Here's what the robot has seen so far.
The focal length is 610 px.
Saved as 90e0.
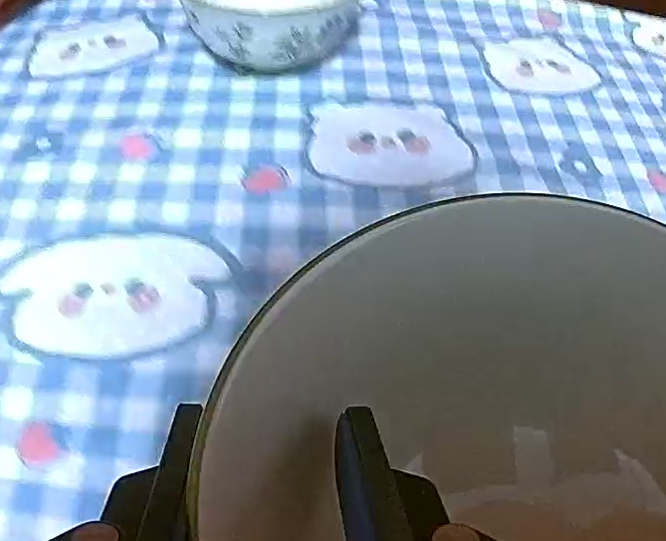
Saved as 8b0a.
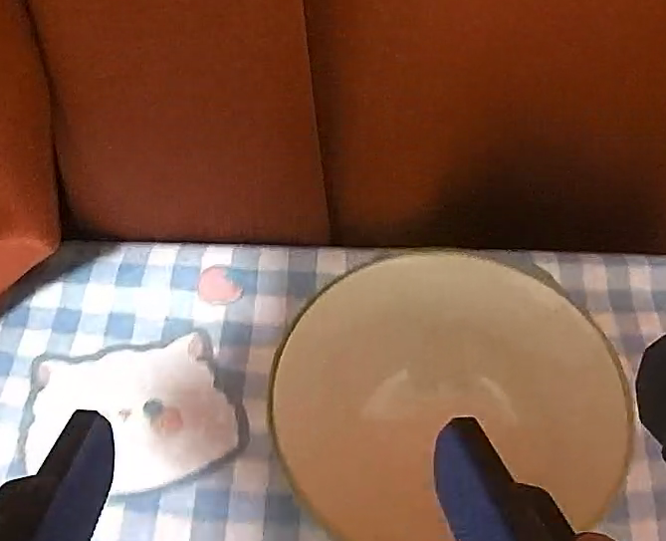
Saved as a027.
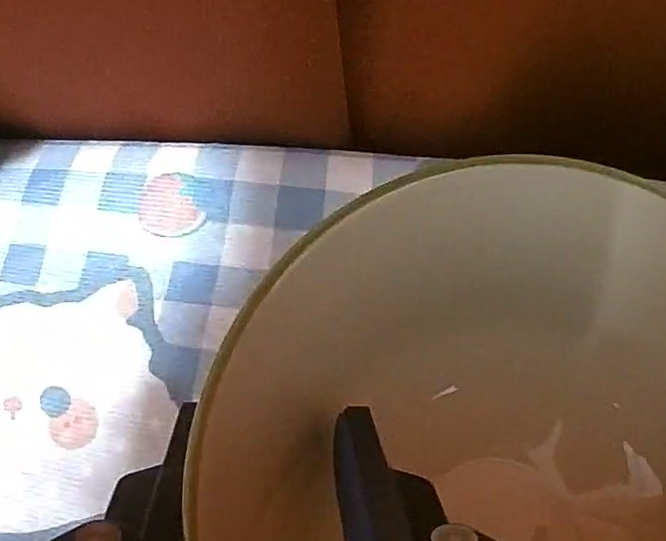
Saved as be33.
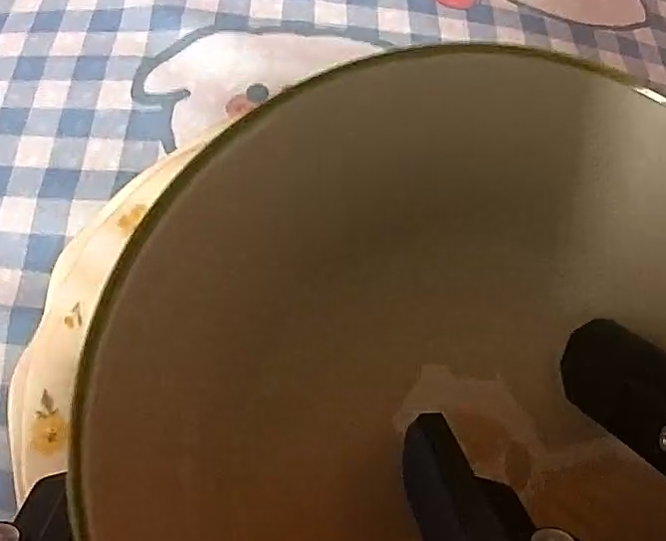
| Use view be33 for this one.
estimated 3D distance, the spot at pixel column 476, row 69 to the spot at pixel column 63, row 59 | 20 cm |
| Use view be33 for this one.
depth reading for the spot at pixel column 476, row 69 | 10 cm |
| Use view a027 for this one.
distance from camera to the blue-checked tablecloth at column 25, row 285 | 18 cm |
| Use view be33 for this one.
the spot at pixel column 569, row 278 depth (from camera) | 12 cm |
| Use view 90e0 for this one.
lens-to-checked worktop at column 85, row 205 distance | 31 cm |
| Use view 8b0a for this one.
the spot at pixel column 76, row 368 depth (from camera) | 27 cm |
